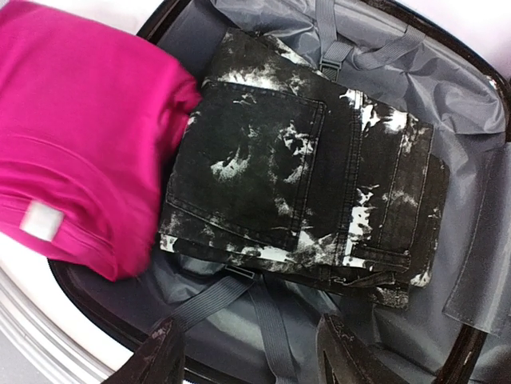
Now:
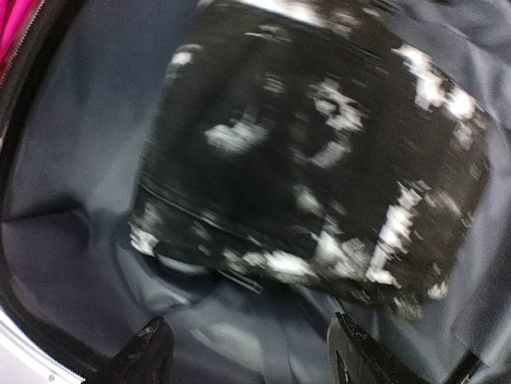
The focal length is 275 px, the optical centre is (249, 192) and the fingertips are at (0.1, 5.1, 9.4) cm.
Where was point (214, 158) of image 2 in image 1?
[215, 181]
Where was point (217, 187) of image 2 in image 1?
[219, 201]
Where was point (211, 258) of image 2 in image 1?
[218, 253]
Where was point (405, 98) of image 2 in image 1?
[349, 127]
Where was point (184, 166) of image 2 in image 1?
[195, 188]
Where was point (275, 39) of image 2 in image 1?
[249, 103]
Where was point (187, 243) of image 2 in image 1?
[200, 241]
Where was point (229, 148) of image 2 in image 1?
[225, 175]
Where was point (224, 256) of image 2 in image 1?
[228, 251]
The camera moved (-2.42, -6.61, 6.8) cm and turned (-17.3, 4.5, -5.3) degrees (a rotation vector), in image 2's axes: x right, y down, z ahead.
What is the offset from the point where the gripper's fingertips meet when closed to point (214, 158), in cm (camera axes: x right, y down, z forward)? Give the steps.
Same point in image 1: (215, 181)
Lens distortion: small
Corrected for the turn = (215, 181) rotated by (17.3, -4.5, 5.3) degrees = (195, 89)
Shift in y = 89 - 158 = -69 px
Pixels from centre = 89 - 192 = -103 px
Depth = (focal length * move down - pixels from centre * move ahead) / shift = (275 * (-6.61) - (-103) * 6.8) / (-69) = (-1817.75 - (-700.4)) / (-69) = -1117.35 / (-69) = 16.2 cm
Right of the camera = (x - centre x) * depth / focal length = (214 - 249) * 16.2 / 275 = -2.1 cm
Down from the camera = (y - centre y) * depth / focal length = (158 - 192) * 16.2 / 275 = -2.0 cm
From the fingertips = (right, down, depth) - fingertips = (-2.1, -2.0, 16.2) - (0.1, 5.1, 9.4) = (-2.2, -7.1, 6.8) cm
Would closing now pinch that exact spot? no
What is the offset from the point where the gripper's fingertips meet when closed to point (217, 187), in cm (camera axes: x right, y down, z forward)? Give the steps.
Same point in image 1: (219, 201)
Lens distortion: small
Corrected for the turn = (219, 201) rotated by (17.3, -4.5, 5.3) degrees = (198, 112)
Shift in y = 112 - 187 = -75 px
Pixels from centre = 112 - 192 = -80 px
Depth = (focal length * move down - pixels from centre * move ahead) / shift = (275 * (-6.61) - (-80) * 6.8) / (-75) = (-1817.75 - (-544)) / (-75) = -1273.75 / (-75) = 17.0 cm
Right of the camera = (x - centre x) * depth / focal length = (217 - 249) * 17.0 / 275 = -2.0 cm
Down from the camera = (y - centre y) * depth / focal length = (187 - 192) * 17.0 / 275 = -0.3 cm
From the fingertips = (right, down, depth) - fingertips = (-2.0, -0.3, 17.0) - (0.1, 5.1, 9.4) = (-2.1, -5.4, 7.6) cm
Would closing now pinch that exact spot? no
